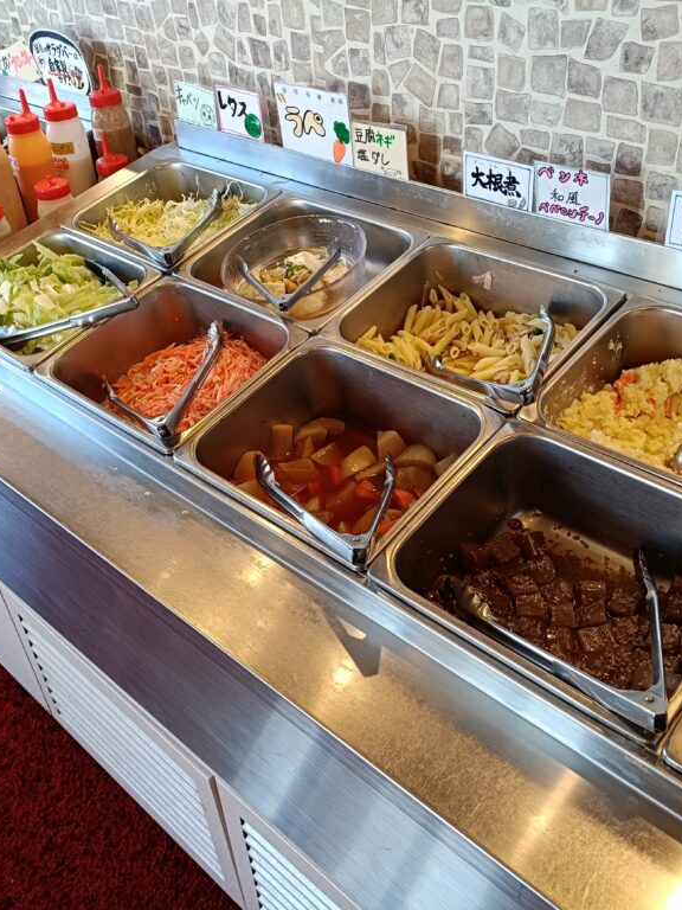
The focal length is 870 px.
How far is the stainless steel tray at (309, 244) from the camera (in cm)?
143.4
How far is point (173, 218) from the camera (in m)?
1.575
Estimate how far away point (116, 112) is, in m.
1.845
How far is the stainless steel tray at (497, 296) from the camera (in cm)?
121.6
